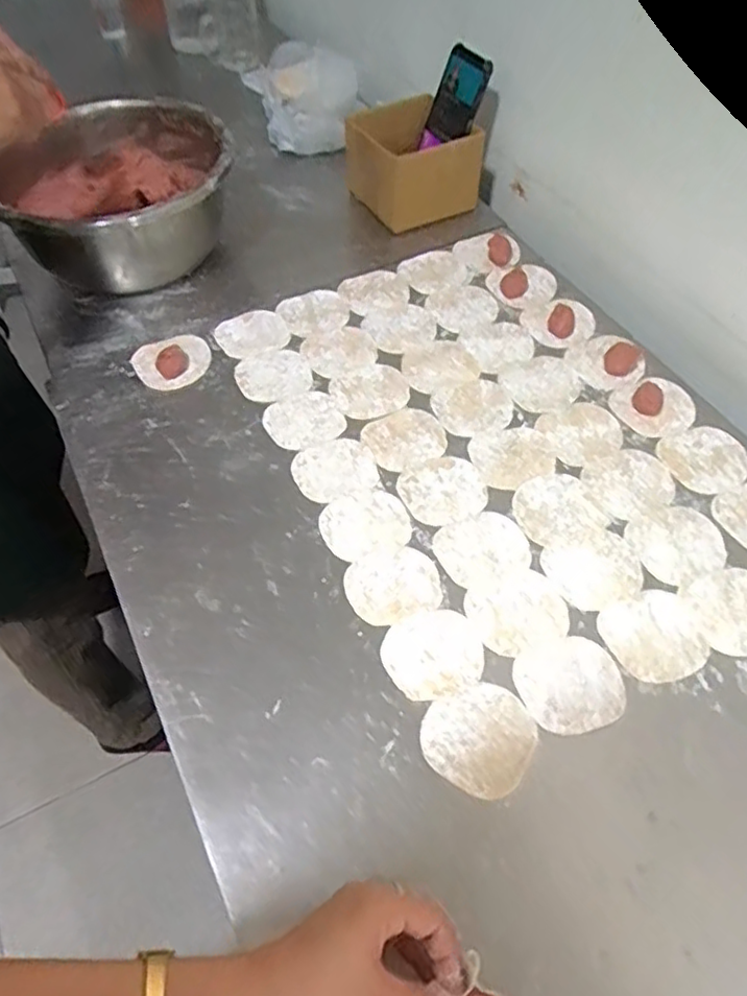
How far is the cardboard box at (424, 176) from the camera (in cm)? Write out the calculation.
Endpoints: (345, 159), (483, 159)
Real size: about 18.4 cm
Size in pixels = 483 - 345 = 138 px
Focal length: about 670 px
Distance from the camera = focal length * real size / size in pixels = 670 * 18.4 / 138 = 89.3 cm
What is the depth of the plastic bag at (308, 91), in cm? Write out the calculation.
Endpoints: (242, 82), (358, 82)
Real size: about 16.9 cm
Size in pixels = 358 - 242 = 116 px
Distance from the camera = focal length * real size / size in pixels = 670 * 16.9 / 116 = 97.6 cm
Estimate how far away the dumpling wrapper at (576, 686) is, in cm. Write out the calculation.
Endpoints: (514, 686), (624, 686)
Real size: about 8.6 cm
Size in pixels = 624 - 514 = 110 px
Distance from the camera = focal length * real size / size in pixels = 670 * 8.6 / 110 = 52.4 cm
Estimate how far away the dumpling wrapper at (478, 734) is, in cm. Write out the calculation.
Endpoints: (419, 742), (539, 742)
Real size: about 9.0 cm
Size in pixels = 539 - 419 = 120 px
Distance from the camera = focal length * real size / size in pixels = 670 * 9.0 / 120 = 50.2 cm
